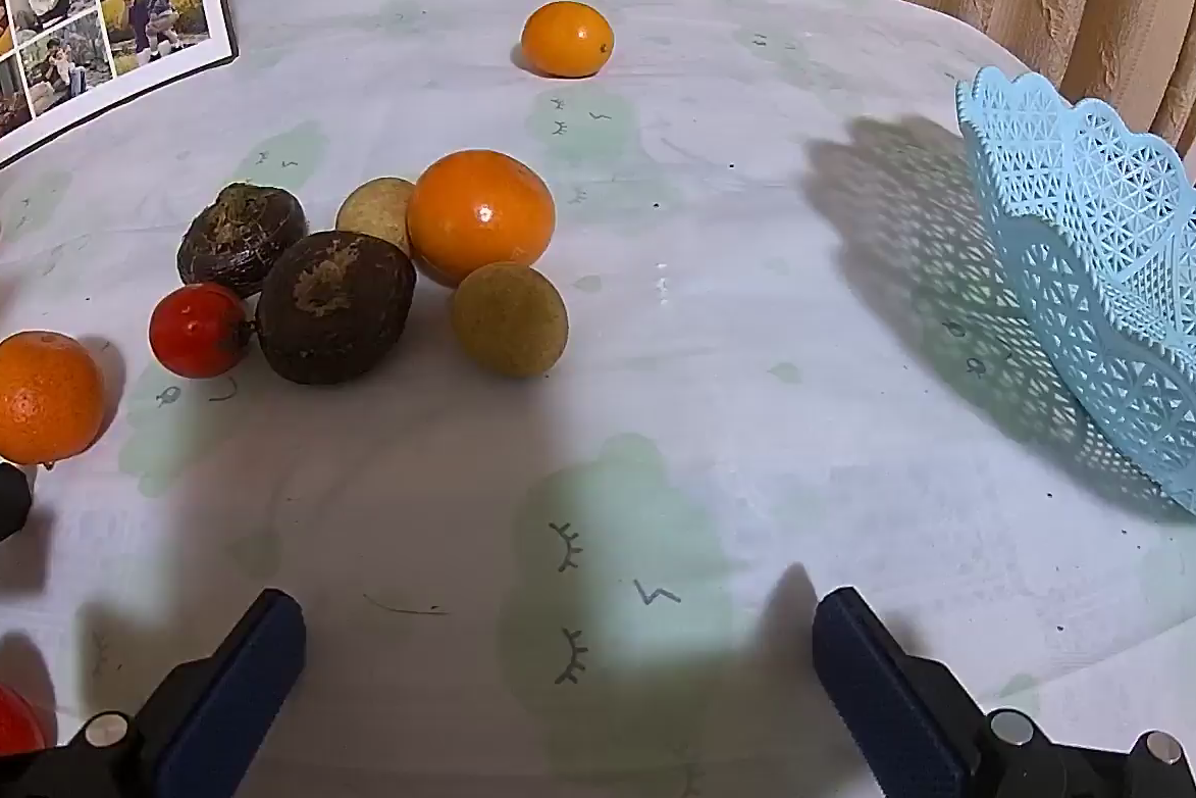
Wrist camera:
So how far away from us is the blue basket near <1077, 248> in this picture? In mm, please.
90 millimeters.
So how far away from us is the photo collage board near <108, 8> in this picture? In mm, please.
253 millimeters.
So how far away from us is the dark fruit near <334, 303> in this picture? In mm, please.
139 millimeters.
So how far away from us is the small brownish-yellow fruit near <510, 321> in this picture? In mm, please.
139 millimeters.
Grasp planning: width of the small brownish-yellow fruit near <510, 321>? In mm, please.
27 millimeters.
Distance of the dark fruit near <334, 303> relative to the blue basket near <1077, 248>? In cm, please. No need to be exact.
17 centimeters.
